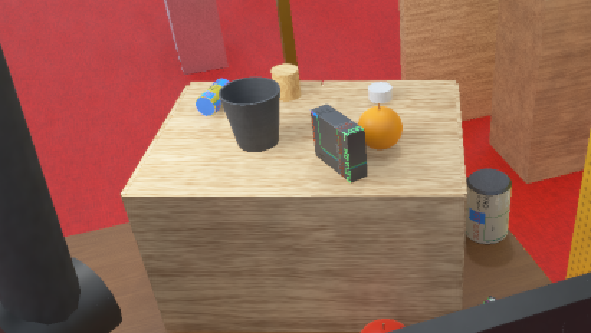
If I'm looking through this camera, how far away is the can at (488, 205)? 1072 mm.
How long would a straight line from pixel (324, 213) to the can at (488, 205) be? 330 mm.
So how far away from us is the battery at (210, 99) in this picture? 1054 mm.
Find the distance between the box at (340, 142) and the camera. 868 mm.
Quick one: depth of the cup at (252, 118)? 934 mm.
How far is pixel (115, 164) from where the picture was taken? 2723 mm.
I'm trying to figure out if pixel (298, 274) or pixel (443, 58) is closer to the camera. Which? Pixel (298, 274).
